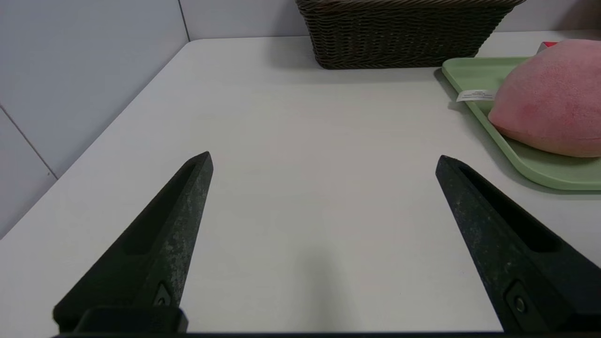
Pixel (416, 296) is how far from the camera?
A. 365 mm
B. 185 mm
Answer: B. 185 mm
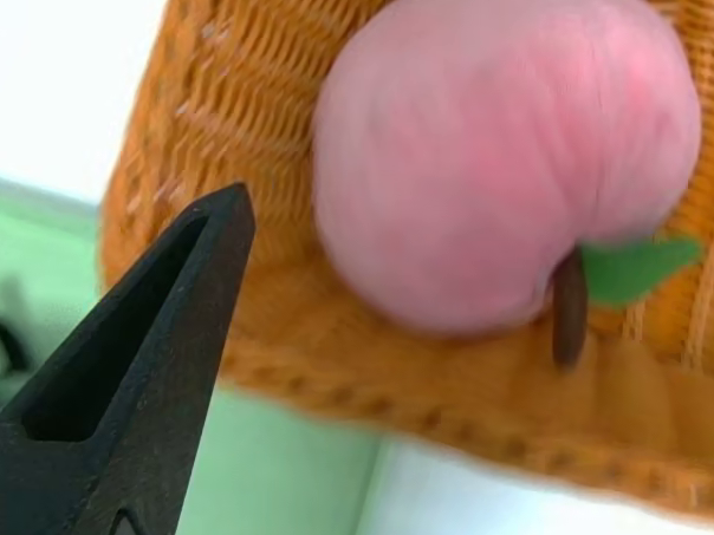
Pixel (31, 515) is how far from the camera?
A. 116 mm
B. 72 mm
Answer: B. 72 mm
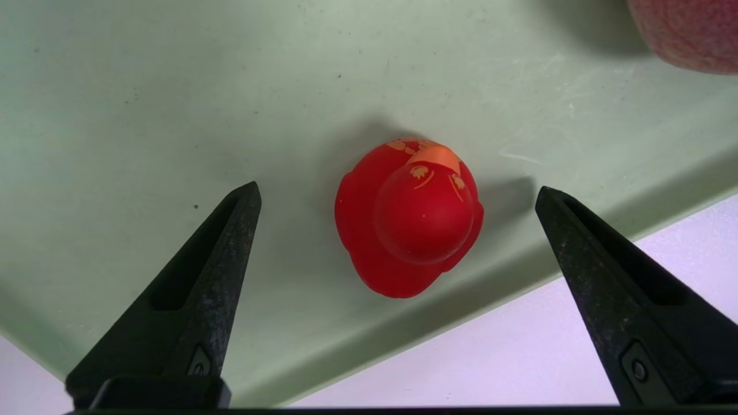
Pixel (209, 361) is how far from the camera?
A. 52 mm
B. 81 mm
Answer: B. 81 mm
